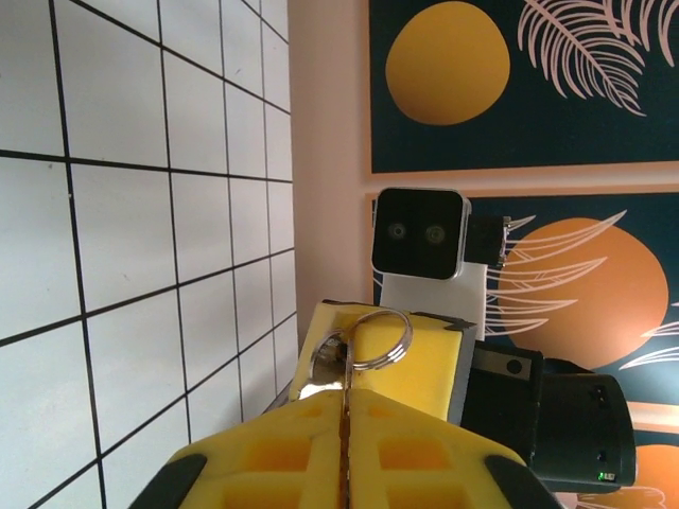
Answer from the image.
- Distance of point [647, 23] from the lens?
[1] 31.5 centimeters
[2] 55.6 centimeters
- 2
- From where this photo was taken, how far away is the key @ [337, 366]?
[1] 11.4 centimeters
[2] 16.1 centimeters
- 1
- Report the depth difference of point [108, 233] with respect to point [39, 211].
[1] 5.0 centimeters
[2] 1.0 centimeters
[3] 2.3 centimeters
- 1
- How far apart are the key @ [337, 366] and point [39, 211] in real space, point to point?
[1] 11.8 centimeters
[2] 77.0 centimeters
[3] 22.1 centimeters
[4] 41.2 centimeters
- 3
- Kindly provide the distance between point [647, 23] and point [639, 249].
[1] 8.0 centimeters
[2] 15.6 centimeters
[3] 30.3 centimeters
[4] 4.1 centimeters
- 3
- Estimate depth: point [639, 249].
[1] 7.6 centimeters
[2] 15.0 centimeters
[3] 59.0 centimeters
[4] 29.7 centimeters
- 3
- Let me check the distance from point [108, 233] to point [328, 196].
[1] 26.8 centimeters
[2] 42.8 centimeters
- 2
